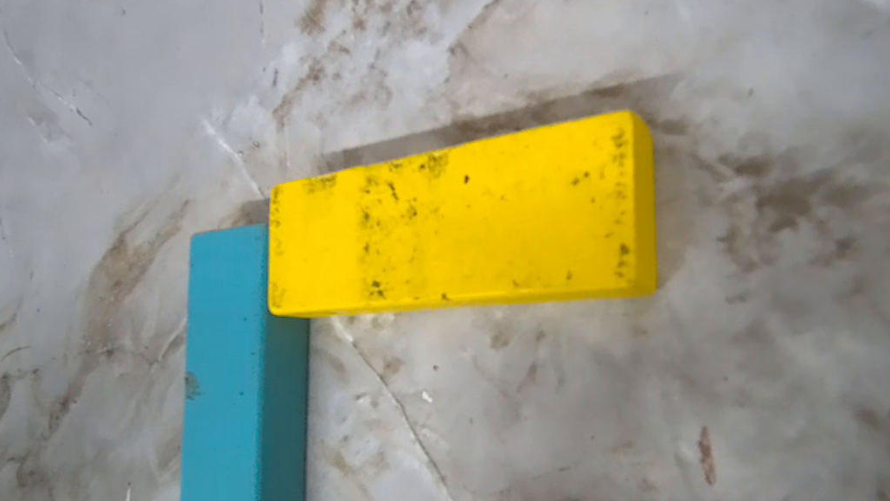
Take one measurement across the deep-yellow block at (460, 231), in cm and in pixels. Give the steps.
Actual size ≈ 2.9 cm
Opposite edges: (456, 148), (465, 304)
Size in the image = √((465 − 456)² + (304 − 148)²) = 156 px
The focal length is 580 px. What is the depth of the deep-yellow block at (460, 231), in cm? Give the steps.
Depth = focal length × actual size / size in the image = 580 × 2.9 / 156 = 10.8 cm
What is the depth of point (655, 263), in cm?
10.9
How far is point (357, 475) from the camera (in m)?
0.141
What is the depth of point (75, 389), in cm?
20.0
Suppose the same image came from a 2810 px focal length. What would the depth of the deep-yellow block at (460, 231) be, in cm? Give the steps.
Depth = focal length × actual size / size in the image = 2810 × 2.9 / 156 = 52.2 cm
